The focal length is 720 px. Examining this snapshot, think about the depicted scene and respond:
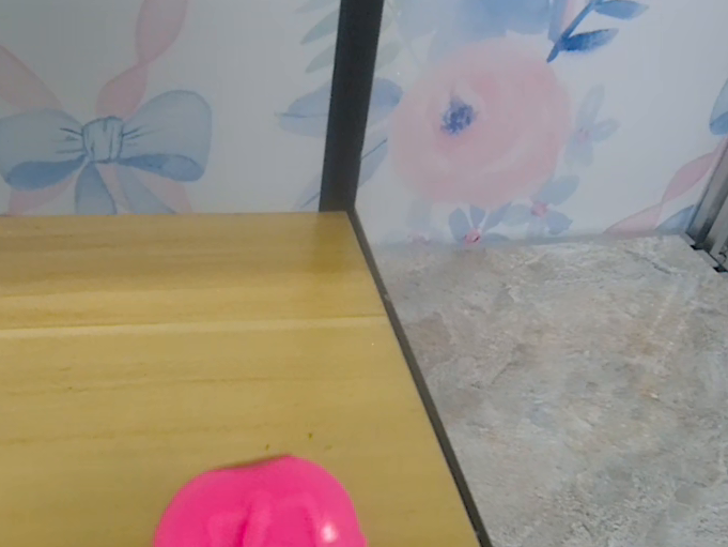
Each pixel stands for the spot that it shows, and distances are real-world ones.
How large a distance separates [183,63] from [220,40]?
0.03 meters

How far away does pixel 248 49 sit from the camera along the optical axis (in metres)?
0.47

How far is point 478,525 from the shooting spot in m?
0.15

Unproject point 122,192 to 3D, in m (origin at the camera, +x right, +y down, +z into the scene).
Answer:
(-0.172, -0.052, 0.490)

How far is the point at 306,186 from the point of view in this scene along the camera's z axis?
0.54 meters

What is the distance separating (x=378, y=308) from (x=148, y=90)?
317 mm

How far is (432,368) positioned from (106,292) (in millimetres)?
293

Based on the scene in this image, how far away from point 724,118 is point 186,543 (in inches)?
25.26

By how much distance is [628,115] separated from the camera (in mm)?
594

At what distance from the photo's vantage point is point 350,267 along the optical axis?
0.22 metres

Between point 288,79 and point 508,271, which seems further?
point 508,271

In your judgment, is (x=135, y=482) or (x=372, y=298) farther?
(x=372, y=298)

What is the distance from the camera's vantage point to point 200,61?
46.2 cm

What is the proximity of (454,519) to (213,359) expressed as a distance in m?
0.07

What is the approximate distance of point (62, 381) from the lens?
6.45 inches

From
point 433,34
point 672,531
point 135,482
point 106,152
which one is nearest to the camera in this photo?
point 135,482

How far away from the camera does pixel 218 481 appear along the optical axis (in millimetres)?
81

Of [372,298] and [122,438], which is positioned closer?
[122,438]

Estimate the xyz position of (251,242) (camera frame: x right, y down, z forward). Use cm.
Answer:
(-3.6, -0.8, 22.0)

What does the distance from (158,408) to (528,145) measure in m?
0.47

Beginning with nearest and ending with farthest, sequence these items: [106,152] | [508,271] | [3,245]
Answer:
1. [3,245]
2. [106,152]
3. [508,271]

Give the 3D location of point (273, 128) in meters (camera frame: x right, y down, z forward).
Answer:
(-0.067, -0.092, 0.504)

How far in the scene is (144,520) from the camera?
0.455 ft
